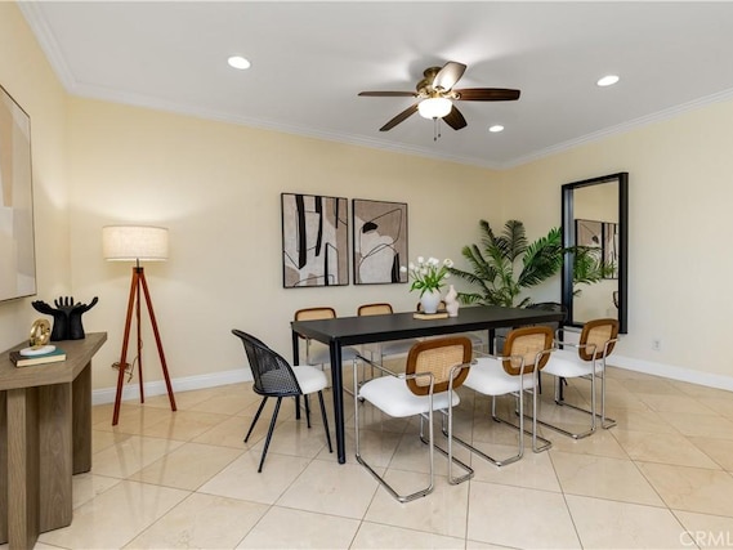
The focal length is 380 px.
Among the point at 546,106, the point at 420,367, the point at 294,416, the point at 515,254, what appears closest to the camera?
the point at 420,367

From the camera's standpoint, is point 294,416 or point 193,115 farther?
point 193,115

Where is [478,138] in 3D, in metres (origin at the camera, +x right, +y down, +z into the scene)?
(1.35, -1.64, 4.50)

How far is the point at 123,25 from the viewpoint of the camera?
2.43 metres

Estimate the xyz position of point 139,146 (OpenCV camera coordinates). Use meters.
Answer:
(-2.02, -1.15, 3.46)

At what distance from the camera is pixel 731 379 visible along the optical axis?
331 cm

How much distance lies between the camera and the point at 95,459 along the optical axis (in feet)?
7.88

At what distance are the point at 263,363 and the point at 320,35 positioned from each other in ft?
7.05

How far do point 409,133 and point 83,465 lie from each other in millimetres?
4014

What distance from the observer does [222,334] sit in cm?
382

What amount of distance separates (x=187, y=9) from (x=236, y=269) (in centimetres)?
221

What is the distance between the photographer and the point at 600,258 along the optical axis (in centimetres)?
428

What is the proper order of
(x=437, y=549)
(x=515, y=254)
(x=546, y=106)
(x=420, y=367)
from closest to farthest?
(x=437, y=549)
(x=420, y=367)
(x=546, y=106)
(x=515, y=254)

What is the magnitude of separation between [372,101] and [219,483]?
3.15m

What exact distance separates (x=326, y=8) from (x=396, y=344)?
2.55 metres

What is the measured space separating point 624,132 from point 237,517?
4.92 meters

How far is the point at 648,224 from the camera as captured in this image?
3.89 m

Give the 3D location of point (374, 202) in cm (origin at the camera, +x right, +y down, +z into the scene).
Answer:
(10, -87, 456)

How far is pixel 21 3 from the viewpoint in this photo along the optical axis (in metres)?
2.19

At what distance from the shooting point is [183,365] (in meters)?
3.67

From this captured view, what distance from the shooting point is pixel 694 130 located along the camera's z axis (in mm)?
3502

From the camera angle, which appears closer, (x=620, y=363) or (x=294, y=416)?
(x=294, y=416)
